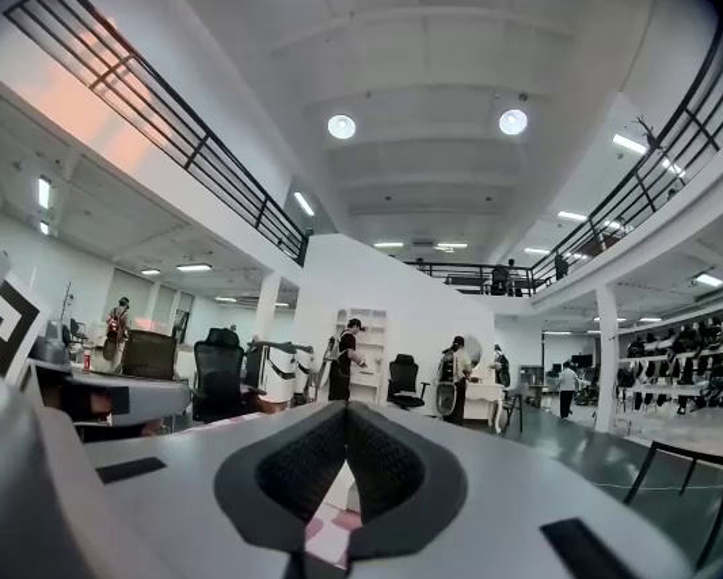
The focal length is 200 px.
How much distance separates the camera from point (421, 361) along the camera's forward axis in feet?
10.753

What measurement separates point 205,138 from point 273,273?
2453 millimetres

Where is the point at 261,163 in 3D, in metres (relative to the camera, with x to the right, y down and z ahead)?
(-1.873, -2.447, 3.374)

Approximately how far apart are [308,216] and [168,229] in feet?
12.352

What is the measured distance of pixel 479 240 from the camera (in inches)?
245.73

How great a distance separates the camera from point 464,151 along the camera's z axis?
13.111 feet

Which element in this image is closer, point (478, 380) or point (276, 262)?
point (478, 380)

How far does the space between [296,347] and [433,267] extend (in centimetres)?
392.6

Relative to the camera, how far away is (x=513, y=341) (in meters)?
4.315

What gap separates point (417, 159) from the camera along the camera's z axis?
14.665ft

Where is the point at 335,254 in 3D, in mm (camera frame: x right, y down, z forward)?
(-539, -751, 4311)

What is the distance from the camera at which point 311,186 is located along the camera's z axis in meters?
4.706

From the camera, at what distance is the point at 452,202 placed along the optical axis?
17.593 ft

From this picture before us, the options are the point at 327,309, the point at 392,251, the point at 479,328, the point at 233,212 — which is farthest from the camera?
the point at 392,251

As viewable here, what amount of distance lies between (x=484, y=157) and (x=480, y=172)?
0.411 metres

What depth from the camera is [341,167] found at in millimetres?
4961

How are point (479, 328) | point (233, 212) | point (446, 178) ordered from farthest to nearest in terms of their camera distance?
point (446, 178) → point (479, 328) → point (233, 212)

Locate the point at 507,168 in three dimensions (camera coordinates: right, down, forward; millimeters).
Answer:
(3502, -2898, 4035)

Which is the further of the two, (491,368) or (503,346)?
(503,346)

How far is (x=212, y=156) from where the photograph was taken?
7.563ft

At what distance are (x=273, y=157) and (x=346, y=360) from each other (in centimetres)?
420.0

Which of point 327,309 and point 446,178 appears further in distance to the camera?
point 446,178

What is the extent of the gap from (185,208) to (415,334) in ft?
12.674
